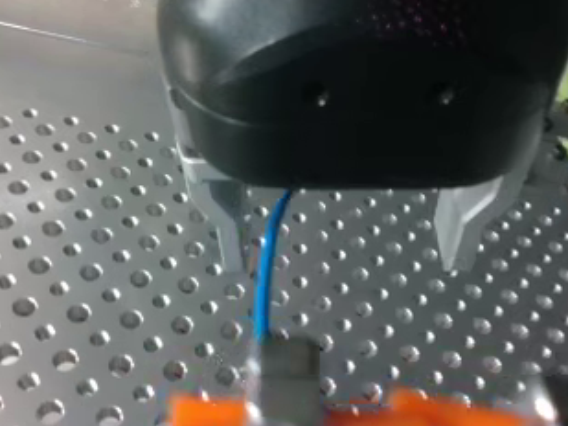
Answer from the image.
How far apart are the point at (116,246) and the point at (524,336) in real space, point to point? Answer: 7.7 inches
Estimate depth: the point at (129,285). Answer: 9.3 inches
Can you tell how far the point at (149,250) is from the camera? Answer: 9.9 inches
Work out how far the point at (11,155) is from the camera's viewpoint. Answer: 10.6 inches
Range to the point at (113,122)? Answer: 11.8 inches
The point at (116,246) closer than 20 inches to the lens? Answer: Yes
Please verify whether the lens is less than 5 inches from the point at (524,336). Answer: No
